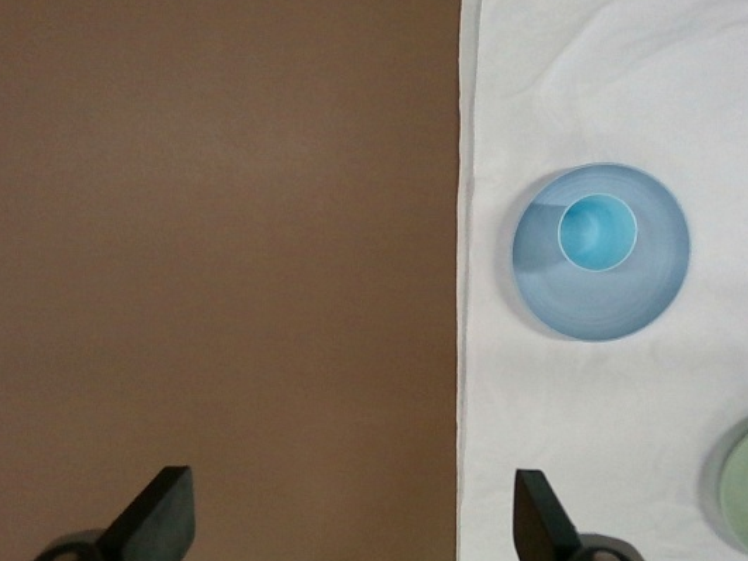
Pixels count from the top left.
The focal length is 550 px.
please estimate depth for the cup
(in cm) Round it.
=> About 61 cm.
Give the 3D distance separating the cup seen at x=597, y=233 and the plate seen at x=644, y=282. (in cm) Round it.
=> About 8 cm.
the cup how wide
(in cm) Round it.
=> About 8 cm.
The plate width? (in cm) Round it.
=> About 20 cm.
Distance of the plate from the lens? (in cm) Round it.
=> About 62 cm.
